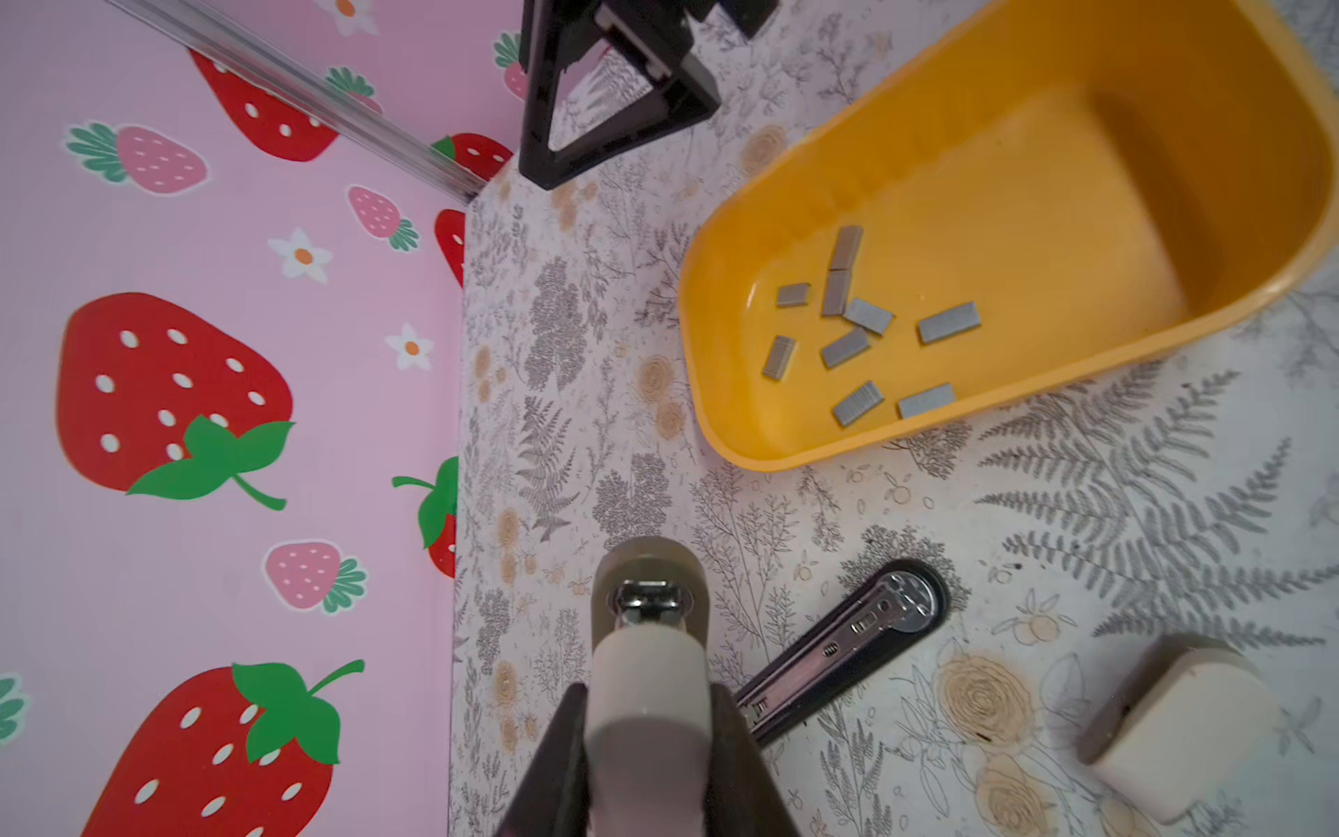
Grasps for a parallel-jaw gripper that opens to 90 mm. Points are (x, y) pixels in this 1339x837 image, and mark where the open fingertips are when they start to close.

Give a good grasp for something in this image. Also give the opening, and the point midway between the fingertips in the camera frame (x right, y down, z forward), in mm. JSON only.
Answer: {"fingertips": [[823, 578], [913, 681]], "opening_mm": 63, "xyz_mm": [119, 97, 259]}

